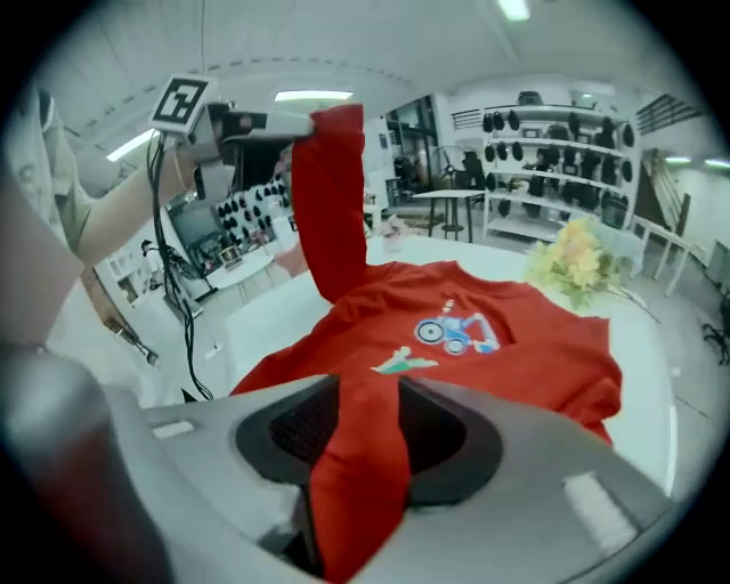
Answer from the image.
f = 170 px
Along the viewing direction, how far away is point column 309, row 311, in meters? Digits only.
0.3
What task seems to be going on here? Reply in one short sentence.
A long-sleeved garment is being folded or spread out on a table.
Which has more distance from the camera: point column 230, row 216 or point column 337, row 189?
point column 230, row 216
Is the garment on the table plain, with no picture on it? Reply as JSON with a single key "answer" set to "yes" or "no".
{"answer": "no"}
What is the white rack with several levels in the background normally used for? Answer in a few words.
Storing or displaying items
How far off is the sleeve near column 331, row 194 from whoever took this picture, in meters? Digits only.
0.2
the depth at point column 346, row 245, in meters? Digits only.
0.3
